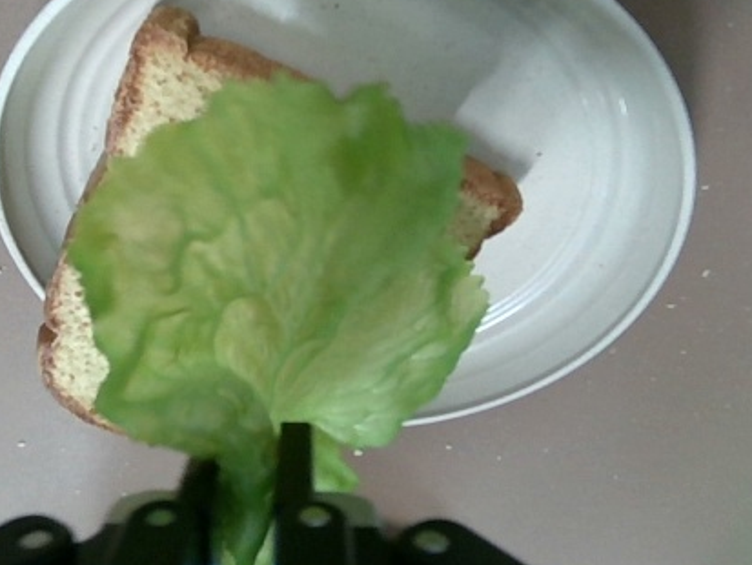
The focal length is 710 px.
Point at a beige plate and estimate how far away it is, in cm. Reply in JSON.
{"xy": [556, 132], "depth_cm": 19.9}
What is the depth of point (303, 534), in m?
0.113
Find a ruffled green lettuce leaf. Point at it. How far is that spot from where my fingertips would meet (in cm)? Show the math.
Where the fingertips would meet: pixel (258, 465), depth ~ 16.4 cm
Ruffled green lettuce leaf: pixel (281, 279), depth ~ 14.9 cm
Ahead = object depth - fingertip depth = 14.9 - 16.4 = -1.5 cm
Right of the fingertips ~ 0.6 cm
Down from the fingertips ~ -4.5 cm
Distance = sqrt(ahead**2 + right**2 + down**2) = sqrt((-1.5)**2 + 0.6**2 + (-4.5)**2) = 4.8 cm
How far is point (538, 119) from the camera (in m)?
0.197
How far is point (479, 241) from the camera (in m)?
0.211
